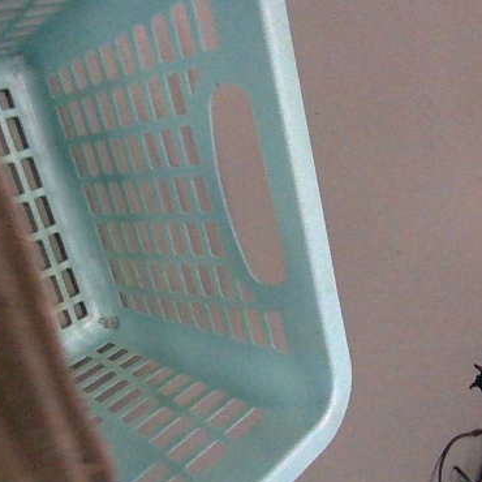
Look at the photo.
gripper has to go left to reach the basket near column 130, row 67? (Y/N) Y.
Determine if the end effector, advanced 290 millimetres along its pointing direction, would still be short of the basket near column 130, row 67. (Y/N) N.
